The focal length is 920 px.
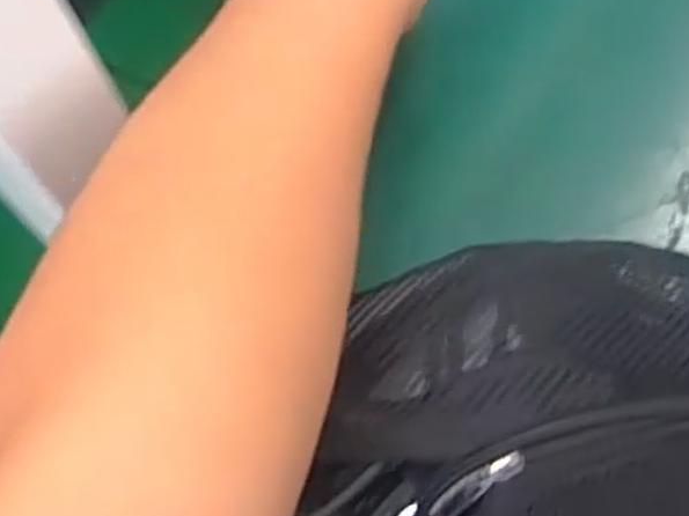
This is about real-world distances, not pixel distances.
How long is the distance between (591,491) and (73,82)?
0.206 metres

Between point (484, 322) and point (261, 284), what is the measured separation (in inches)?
4.95

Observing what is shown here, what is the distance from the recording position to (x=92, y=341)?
0.194 m

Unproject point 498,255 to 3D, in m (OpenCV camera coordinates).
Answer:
(0.058, -0.001, 0.346)

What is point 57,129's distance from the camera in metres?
0.301

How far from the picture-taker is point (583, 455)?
0.288 metres

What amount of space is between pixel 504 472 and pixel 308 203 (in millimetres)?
103

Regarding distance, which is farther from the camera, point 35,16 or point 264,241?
point 35,16

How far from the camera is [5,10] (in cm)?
26.6

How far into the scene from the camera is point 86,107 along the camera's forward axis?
305 millimetres

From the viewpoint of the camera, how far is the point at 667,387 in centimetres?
32.0

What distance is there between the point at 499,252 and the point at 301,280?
11.6 centimetres

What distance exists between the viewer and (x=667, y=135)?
1.829 ft

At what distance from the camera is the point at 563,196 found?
0.575m

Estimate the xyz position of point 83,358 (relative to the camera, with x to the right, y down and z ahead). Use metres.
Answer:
(-0.053, 0.021, 0.193)

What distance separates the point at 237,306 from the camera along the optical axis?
22.3cm

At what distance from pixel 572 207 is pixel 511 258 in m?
0.242

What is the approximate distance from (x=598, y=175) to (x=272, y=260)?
14.88 inches

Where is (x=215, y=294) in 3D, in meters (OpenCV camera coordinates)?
(-0.029, 0.009, 0.216)
